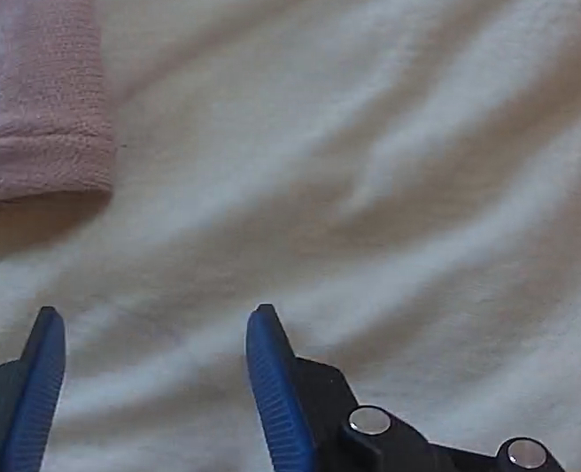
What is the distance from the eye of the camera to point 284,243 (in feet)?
0.545

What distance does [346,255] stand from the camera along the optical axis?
16.3 cm

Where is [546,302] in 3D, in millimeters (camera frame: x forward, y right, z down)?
(148, 77, 21)

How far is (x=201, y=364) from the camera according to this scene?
16.2 cm

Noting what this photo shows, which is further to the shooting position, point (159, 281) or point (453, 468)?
point (159, 281)

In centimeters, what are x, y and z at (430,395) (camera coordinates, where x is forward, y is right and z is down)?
(14.8, 4.2, 4.5)

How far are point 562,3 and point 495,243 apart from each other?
92mm

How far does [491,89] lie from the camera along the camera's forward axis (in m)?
0.165

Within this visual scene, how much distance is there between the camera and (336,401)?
3.66 inches

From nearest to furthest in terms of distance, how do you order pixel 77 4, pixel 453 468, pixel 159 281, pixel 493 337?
pixel 453 468 → pixel 493 337 → pixel 159 281 → pixel 77 4

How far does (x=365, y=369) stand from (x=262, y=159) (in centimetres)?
7.2

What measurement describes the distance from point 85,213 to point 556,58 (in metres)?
0.173

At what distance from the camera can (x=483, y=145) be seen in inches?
6.40

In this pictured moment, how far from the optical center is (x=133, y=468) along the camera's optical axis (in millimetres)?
158

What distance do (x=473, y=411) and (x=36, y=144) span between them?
0.173 meters

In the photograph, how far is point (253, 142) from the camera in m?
0.174

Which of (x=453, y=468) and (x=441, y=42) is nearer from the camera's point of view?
(x=453, y=468)

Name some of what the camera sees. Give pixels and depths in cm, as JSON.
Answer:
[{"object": "white floral bedspread", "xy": [466, 108], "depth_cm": 16.6}]
